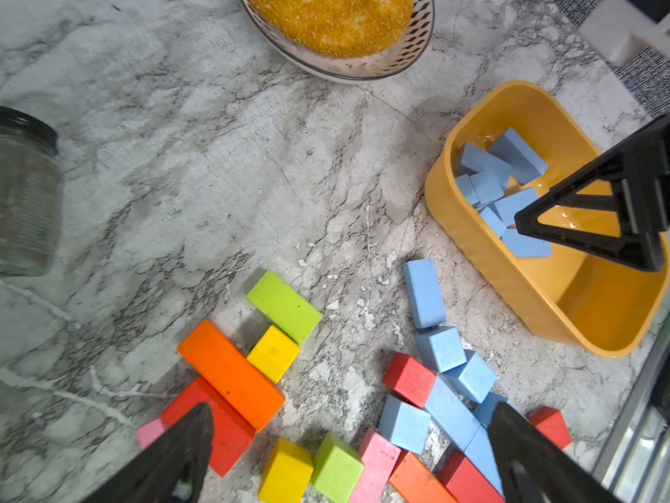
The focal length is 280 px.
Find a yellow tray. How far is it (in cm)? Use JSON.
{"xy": [584, 301], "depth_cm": 30.3}
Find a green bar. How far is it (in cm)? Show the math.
Position in the image: (291, 313)
Edges: (257, 283), (312, 331)
Apparent size = √((312 - 257)² + (331 - 283)²) = 73 px
True size ≈ 5.8 cm
Depth = focal length · true size / apparent size = 280 · 5.8 / 73 = 22.2 cm
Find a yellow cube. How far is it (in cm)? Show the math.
Position in the image: (274, 353)
Edges: (258, 341), (290, 365)
Apparent size = √((290 - 258)² + (365 - 341)²) = 40 px
True size ≈ 2.9 cm
Depth = focal length · true size / apparent size = 280 · 2.9 / 40 = 20.3 cm
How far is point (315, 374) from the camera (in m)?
0.240
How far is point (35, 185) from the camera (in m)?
0.197
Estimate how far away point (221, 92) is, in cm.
26.6
